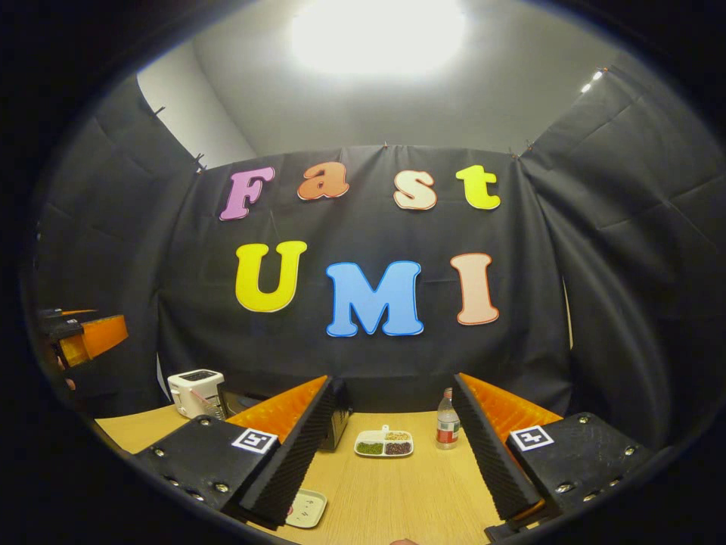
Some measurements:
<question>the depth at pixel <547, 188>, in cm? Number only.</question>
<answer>80.9</answer>
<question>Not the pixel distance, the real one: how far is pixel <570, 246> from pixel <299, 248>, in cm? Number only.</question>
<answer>108.9</answer>
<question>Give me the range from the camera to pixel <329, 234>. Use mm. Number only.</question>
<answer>946</answer>
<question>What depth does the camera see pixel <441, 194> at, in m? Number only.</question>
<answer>0.975</answer>
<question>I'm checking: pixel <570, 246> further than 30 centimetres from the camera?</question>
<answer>yes</answer>
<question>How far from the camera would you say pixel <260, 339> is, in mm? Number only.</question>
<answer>861</answer>
